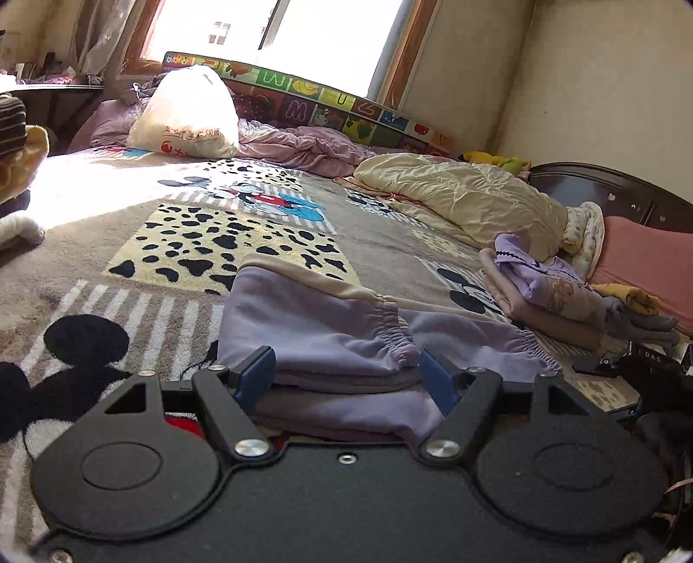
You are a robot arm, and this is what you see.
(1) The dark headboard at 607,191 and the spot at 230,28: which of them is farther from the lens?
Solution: the spot at 230,28
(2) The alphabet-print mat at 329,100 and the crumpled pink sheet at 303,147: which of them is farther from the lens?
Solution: the alphabet-print mat
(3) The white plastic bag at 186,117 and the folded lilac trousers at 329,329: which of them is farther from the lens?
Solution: the white plastic bag
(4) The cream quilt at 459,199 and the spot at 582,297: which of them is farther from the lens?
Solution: the cream quilt at 459,199
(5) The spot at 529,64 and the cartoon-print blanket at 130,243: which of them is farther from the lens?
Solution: the spot at 529,64
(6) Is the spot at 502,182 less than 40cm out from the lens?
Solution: no
